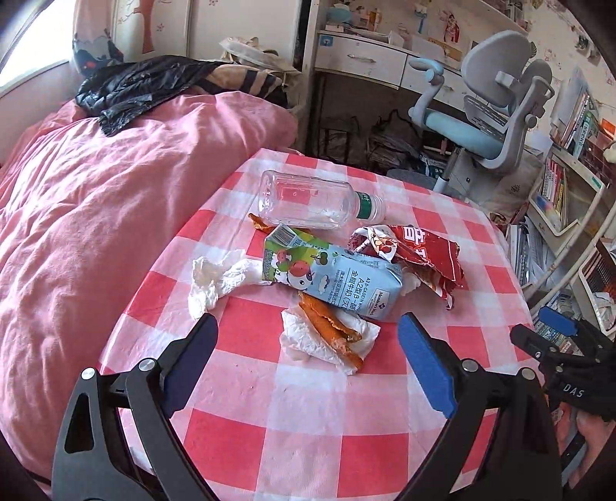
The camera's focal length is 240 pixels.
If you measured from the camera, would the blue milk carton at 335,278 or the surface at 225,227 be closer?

the blue milk carton at 335,278

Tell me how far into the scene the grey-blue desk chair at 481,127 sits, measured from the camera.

53.3 cm

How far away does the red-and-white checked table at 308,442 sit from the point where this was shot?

13.0 cm

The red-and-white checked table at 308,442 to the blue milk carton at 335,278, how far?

13.6 cm

